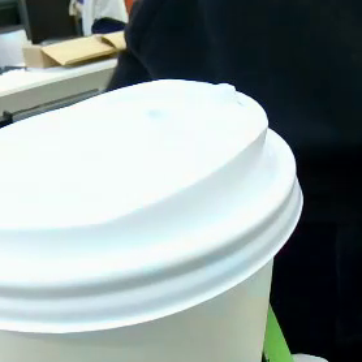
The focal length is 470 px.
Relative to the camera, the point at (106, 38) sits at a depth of 1.80 m.
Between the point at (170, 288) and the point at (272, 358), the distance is 0.06 m.
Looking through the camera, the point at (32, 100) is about 1.50 m away.
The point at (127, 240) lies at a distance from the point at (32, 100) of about 1.54 m.
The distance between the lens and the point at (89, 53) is 1.69 m.
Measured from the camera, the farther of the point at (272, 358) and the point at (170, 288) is the point at (272, 358).
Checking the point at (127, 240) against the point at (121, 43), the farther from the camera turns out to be the point at (121, 43).
